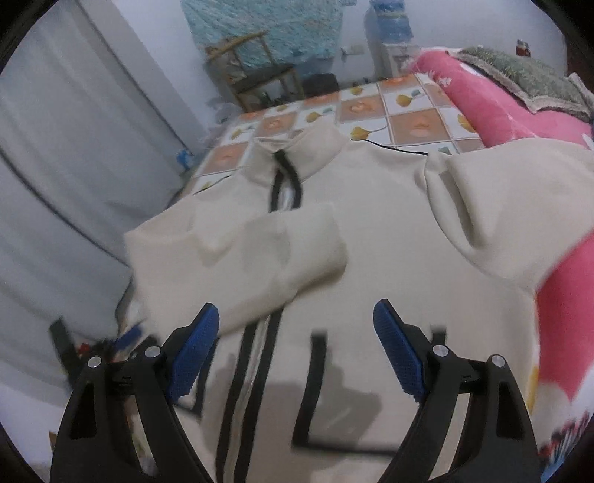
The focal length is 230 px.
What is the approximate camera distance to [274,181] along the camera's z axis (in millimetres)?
330

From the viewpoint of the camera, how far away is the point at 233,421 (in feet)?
0.590

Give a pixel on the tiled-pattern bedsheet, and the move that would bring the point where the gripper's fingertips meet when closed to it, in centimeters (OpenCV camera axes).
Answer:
(405, 115), offset (19.9, -27.1, 20.3)

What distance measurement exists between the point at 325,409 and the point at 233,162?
45.6 centimetres

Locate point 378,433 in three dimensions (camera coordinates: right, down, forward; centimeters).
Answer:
(7.2, 16.1, 13.6)

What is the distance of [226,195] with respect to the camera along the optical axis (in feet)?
1.219

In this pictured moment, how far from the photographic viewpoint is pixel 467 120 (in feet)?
0.870

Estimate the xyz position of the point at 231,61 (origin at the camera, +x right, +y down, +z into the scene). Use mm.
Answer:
(-503, -1463, 1343)

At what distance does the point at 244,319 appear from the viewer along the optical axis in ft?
0.775

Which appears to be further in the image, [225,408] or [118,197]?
[118,197]

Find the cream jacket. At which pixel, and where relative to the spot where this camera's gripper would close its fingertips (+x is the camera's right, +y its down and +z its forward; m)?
(371, 238), offset (0.078, -0.043, 0.097)

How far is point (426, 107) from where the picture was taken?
0.315m

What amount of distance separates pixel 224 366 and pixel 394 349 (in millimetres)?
203

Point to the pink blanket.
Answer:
(494, 112)

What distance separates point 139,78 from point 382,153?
1900 mm

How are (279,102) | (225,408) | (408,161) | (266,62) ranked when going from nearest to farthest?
(225,408)
(408,161)
(266,62)
(279,102)

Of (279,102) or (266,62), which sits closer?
(266,62)

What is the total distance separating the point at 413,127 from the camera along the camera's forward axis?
12.29 inches

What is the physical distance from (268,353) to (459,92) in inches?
21.69

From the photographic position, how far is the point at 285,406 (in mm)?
178
